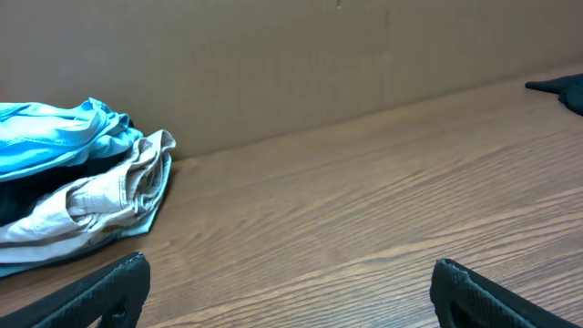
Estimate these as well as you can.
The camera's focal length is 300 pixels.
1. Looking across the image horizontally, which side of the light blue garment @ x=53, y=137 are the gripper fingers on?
right
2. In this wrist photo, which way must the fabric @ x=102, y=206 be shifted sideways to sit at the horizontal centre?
right
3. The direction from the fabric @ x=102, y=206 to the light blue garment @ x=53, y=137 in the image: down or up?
up
